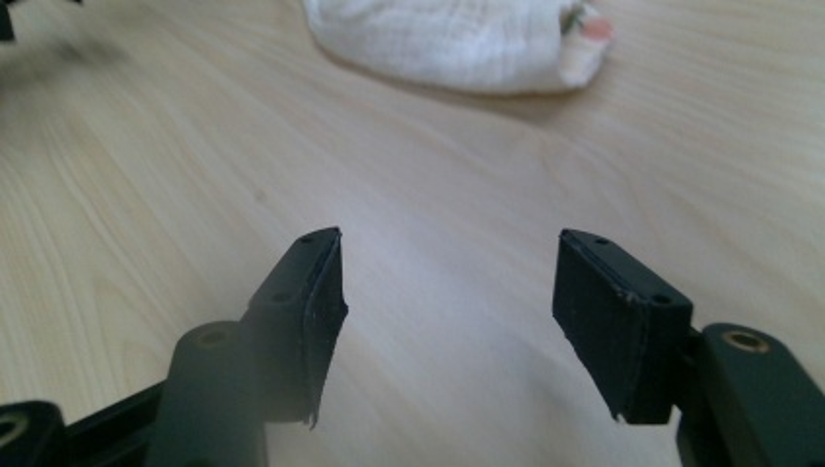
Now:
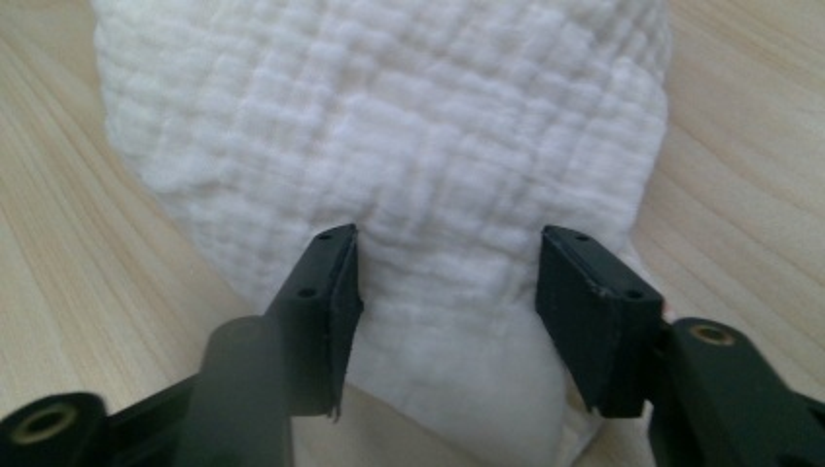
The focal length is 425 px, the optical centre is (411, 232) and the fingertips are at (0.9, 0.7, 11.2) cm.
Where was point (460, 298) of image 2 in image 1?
[509, 17]
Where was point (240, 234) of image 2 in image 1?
[394, 25]
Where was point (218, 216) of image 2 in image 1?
[383, 22]
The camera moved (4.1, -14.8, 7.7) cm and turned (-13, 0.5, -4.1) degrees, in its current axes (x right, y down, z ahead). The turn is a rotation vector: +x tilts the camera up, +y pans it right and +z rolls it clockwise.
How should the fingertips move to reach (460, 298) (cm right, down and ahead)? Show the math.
Same point in image 1: (509, 17)
Lens distortion: small
Corrected for the turn = (509, 17) rotated by (13, -0.5, 4.1) degrees = (542, -112)
Shift in y = -112 - 298 = -410 px
Pixels from centre = -112 - 232 = -344 px
Depth = (focal length * move down - pixels from centre * move ahead) / shift = (425 * (-14.8) - (-344) * 7.7) / (-410) = (-6290 - (-2648.8)) / (-410) = -3641.2 / (-410) = 8.9 cm
Right of the camera = (x - centre x) * depth / focal length = (460 - 411) * 8.9 / 425 = 1.0 cm
Down from the camera = (y - centre y) * depth / focal length = (298 - 232) * 8.9 / 425 = 1.4 cm
Offset = (right, down, depth) - fingertips = (1.0, 1.4, 8.9) - (0.9, 0.7, 11.2) = (0.1, 0.7, -2.3) cm
Between the fingers? yes
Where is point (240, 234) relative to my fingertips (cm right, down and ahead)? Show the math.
Same point in image 1: (394, 25)
Lens distortion: small
Corrected for the turn = (394, 25) rotated by (13, -0.5, 4.1) degrees = (408, -113)
Shift in y = -113 - 234 = -347 px
Pixels from centre = -113 - 232 = -345 px
Depth = (focal length * move down - pixels from centre * move ahead) / shift = (425 * (-14.8) - (-345) * 7.7) / (-347) = (-6290 - (-2656.5)) / (-347) = -3633.5 / (-347) = 10.5 cm
Right of the camera = (x - centre x) * depth / focal length = (240 - 411) * 10.5 / 425 = -4.2 cm
Down from the camera = (y - centre y) * depth / focal length = (234 - 232) * 10.5 / 425 = 0.0 cm
Offset = (right, down, depth) - fingertips = (-4.2, 0.0, 10.5) - (0.9, 0.7, 11.2) = (-5.1, -0.7, -0.7) cm
Between the fingers? no
